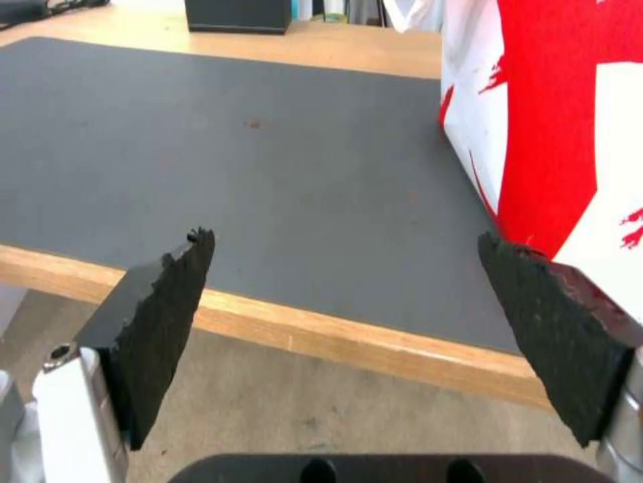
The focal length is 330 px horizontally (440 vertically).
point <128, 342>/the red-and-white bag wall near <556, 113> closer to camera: point <128, 342>
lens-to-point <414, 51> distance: 61.7 centimeters
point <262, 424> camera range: 99.0 centimeters
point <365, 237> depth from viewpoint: 27.9 centimeters
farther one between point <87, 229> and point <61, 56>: point <61, 56>
